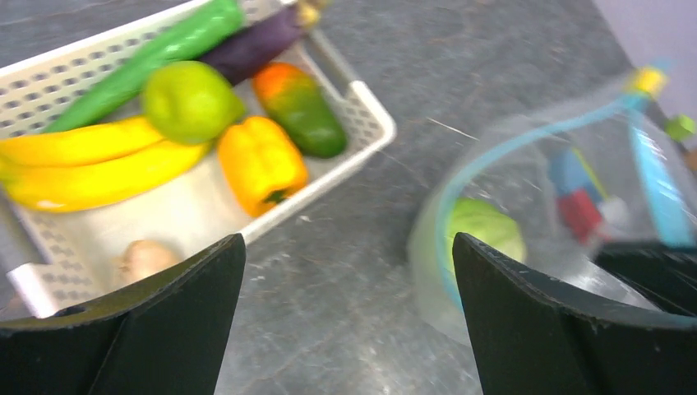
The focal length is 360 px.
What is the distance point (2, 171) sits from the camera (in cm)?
24.8

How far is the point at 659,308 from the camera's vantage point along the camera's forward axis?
0.676 ft

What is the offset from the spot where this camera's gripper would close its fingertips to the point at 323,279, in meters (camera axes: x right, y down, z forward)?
(-0.028, 0.061, 0.201)

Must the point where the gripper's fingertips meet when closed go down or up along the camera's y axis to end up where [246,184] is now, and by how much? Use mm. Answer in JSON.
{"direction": "up", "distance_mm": 30}

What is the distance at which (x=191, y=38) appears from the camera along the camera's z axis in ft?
1.005

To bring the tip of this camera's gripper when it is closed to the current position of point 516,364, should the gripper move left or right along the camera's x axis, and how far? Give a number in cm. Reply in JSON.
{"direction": "right", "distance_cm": 4.5}

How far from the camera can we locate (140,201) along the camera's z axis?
0.331 meters

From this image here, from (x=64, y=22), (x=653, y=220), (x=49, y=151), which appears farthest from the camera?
(x=64, y=22)

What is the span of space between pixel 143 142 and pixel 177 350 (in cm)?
28.5

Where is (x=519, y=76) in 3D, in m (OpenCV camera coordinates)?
(0.235, -0.173, 0.500)

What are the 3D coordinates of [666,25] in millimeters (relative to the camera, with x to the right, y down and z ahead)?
(485, -269, 549)

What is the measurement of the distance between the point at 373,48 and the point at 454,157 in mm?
174

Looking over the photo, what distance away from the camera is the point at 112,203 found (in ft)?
1.061

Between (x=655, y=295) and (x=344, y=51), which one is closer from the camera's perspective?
(x=655, y=295)

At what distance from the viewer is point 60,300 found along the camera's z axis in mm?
238

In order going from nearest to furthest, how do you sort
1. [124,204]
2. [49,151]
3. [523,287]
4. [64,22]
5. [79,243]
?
1. [523,287]
2. [49,151]
3. [79,243]
4. [124,204]
5. [64,22]

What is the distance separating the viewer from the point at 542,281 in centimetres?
9.4

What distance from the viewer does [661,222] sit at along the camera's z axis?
190mm

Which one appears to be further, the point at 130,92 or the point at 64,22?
the point at 64,22

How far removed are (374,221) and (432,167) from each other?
3.99 inches

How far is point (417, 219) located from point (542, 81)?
300 mm

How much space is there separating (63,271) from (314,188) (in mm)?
196

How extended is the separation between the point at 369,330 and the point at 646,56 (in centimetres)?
63.2

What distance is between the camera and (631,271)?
0.210 m

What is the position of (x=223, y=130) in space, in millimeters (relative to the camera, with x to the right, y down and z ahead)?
(-112, -59, 306)

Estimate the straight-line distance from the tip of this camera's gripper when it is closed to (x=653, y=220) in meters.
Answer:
0.170

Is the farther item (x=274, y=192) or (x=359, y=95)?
(x=359, y=95)
